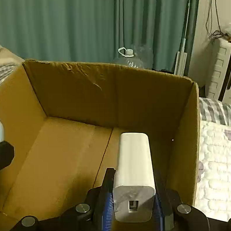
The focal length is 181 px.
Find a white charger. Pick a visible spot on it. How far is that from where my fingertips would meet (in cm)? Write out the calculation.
Where the fingertips would meet: at (134, 177), depth ≈ 12.9 cm
White charger: at (134, 170), depth ≈ 9.9 cm
Forward = object depth − fingertip depth = 9.9 − 12.9 = -3.0 cm
Right of the fingertips ≈ 0.0 cm
Down from the fingertips ≈ -1.3 cm
Distance = √(forward² + right² + down²) = √((-3.0)² + 0.0² + (-1.3)²) = 3.3 cm
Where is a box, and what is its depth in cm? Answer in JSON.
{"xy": [103, 89], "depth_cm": 20.6}
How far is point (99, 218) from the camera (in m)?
0.072
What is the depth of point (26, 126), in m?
0.228
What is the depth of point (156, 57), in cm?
192.3
